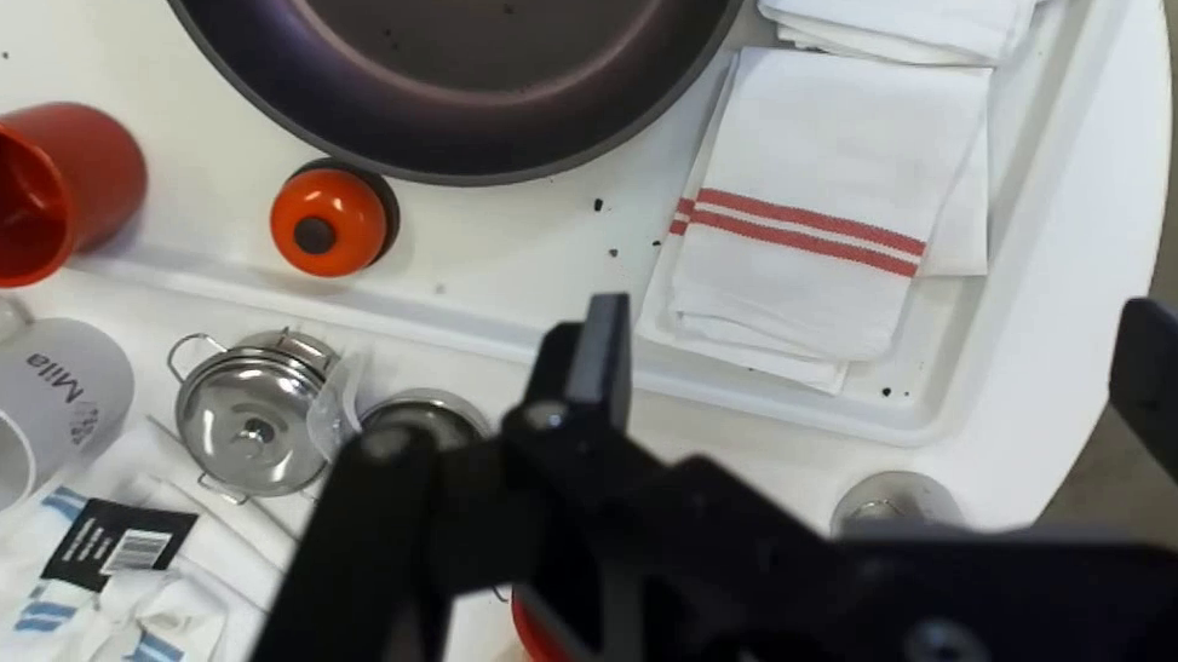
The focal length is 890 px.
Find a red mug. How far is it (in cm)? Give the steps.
Position in the image: (78, 177)
Edges: (36, 105), (36, 282)
Size in pixels = 282 - 105 = 177 px
Actual size ~ 9.7 cm
Depth = focal length * actual size / size in pixels = 890 * 9.7 / 177 = 48.8 cm
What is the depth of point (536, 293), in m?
0.558
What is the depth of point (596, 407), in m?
0.120
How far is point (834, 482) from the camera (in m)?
0.604
